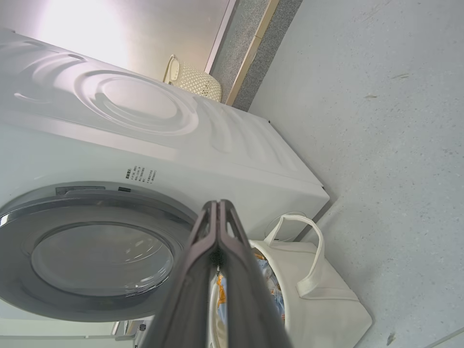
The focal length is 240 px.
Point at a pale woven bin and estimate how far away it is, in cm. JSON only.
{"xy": [191, 79], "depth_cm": 101.0}
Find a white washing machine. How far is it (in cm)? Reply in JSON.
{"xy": [75, 157], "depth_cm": 37.0}
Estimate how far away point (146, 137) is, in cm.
42.6
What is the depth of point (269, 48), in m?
0.956
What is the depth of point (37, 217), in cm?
38.3
